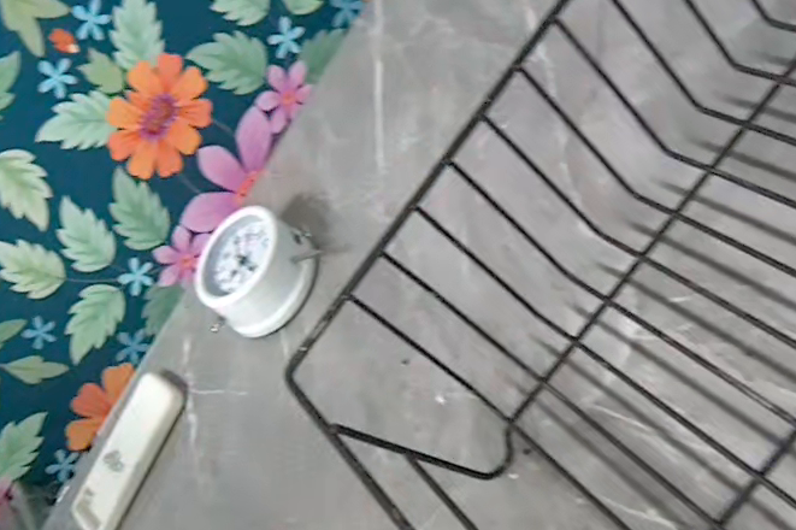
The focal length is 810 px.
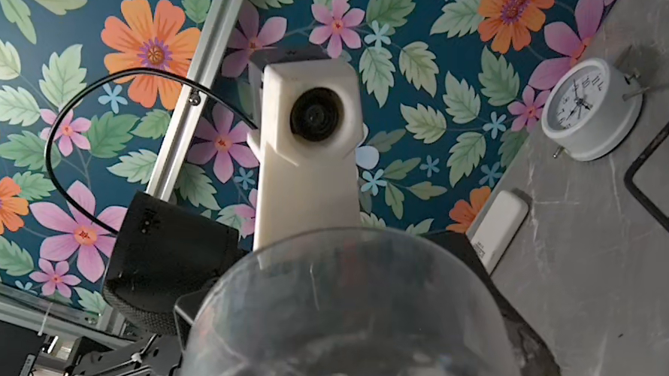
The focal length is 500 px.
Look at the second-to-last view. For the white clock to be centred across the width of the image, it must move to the right.
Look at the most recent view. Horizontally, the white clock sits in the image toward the right.
